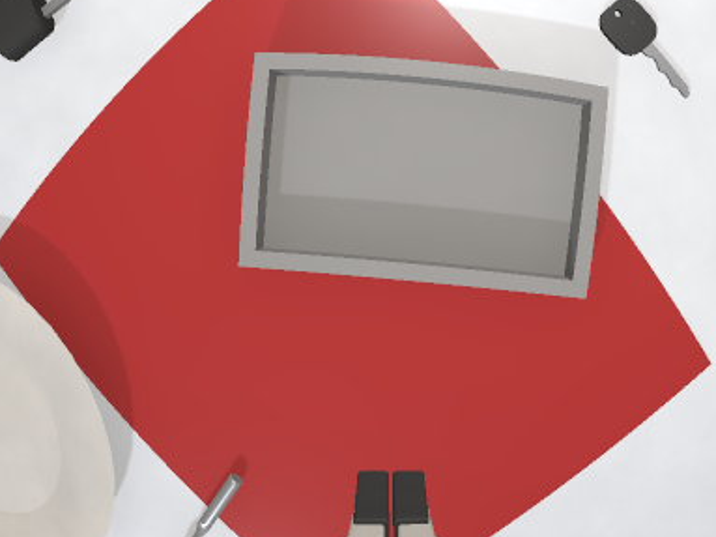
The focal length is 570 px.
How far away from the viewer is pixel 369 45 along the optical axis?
0.253 meters

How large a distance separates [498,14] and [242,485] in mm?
272

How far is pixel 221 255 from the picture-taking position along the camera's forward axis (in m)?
0.271

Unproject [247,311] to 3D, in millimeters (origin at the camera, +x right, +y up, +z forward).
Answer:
(-54, -20, 274)

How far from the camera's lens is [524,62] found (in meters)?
0.248

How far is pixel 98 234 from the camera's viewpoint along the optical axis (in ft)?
0.903

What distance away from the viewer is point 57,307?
0.927 ft

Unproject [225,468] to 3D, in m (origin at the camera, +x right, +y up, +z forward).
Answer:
(-0.072, -0.106, 0.286)

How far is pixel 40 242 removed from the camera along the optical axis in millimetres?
279

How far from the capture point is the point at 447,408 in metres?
0.272

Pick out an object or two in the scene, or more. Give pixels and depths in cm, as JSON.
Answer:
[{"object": "charger", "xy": [23, 14], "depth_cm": 24.1}, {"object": "key", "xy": [638, 36], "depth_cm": 23.8}, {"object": "tray", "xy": [421, 173], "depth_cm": 25.6}]

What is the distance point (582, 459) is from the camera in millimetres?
269
